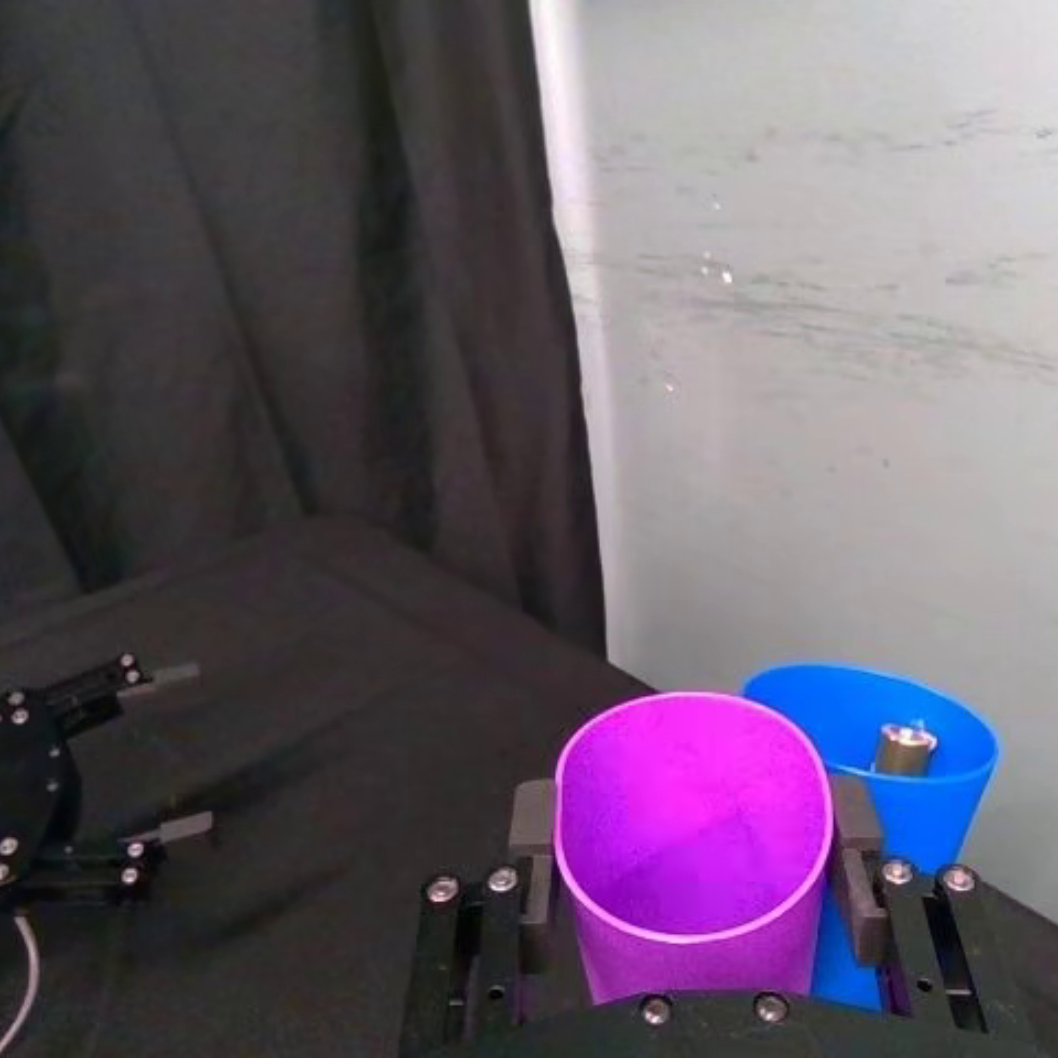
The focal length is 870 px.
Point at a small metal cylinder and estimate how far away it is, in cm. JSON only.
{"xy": [898, 748], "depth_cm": 28.7}
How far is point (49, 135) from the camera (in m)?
0.625
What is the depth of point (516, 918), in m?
0.135
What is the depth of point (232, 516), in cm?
79.9
